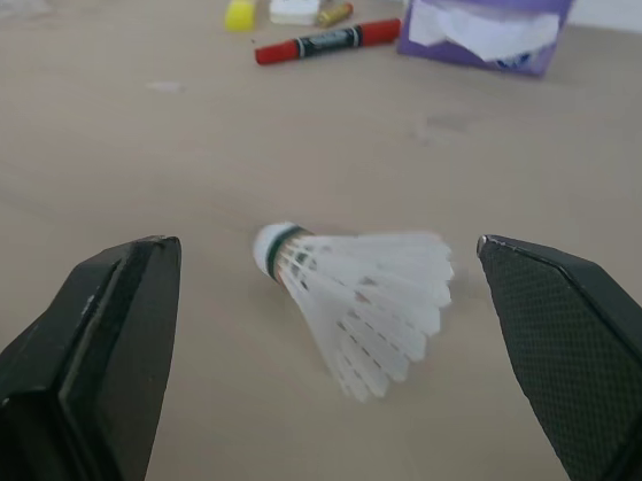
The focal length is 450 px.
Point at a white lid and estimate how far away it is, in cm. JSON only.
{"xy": [270, 232], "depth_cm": 19.2}
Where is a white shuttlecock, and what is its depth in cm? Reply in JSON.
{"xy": [370, 293], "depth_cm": 15.2}
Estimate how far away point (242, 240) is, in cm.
21.0
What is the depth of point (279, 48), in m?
0.361
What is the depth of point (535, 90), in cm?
33.2
